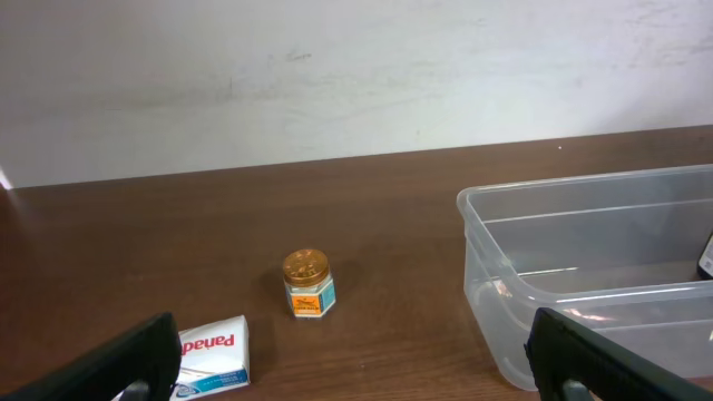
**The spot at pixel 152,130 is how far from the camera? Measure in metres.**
0.581 m

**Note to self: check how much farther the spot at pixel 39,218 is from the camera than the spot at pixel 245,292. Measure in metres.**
0.161 m

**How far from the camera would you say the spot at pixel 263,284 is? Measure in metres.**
0.360 m

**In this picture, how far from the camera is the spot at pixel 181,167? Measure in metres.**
0.613 m

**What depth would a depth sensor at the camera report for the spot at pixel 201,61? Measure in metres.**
0.539 m

